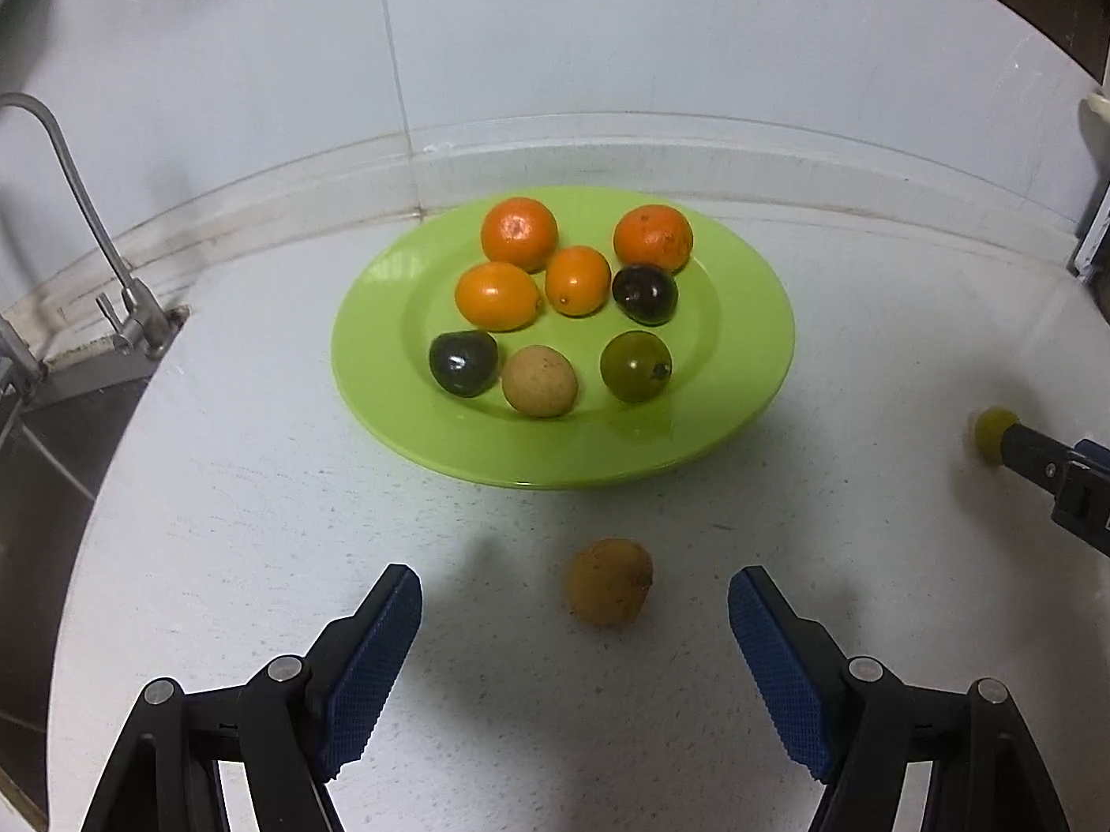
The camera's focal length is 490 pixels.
- Which way, up or down in the image, would the brown fruit @ (609,576) have to slide to end up at the green plate @ (731,334)? Format: JSON
- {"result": "up"}
- Check this for me: is the brown fruit @ (609,576) wider than 0.04 meters? Format: JSON
- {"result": false}
- hey, quick one: if someone slid the brown fruit @ (609,576) over to the green plate @ (731,334), would it be getting closer to the camera or farther from it? Format: JSON
- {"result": "farther"}
- Does the green plate @ (731,334) have to move left or right to be centred horizontally in the picture? Format: JSON
- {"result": "left"}
